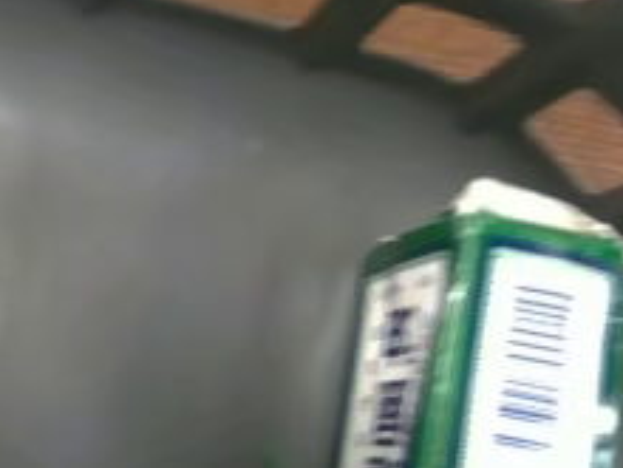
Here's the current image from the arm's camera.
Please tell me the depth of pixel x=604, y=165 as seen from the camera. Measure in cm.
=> 14.5 centimetres
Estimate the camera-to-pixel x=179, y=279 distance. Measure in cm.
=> 14.1 centimetres
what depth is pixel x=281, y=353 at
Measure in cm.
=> 14.6 centimetres
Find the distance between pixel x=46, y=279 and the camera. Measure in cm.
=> 13.3 centimetres
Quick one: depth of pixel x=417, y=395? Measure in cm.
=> 13.2 centimetres
